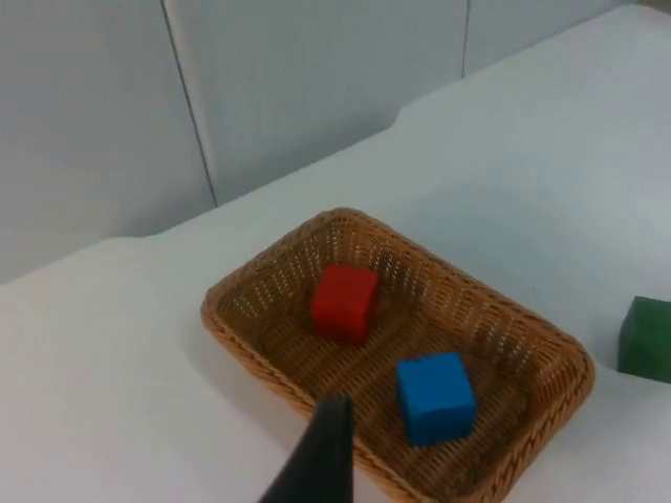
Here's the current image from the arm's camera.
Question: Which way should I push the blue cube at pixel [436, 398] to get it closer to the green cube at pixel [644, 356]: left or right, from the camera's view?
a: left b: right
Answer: b

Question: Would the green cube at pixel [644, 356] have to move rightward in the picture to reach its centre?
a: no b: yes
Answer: a

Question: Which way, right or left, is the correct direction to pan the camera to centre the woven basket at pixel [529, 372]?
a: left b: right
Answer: b

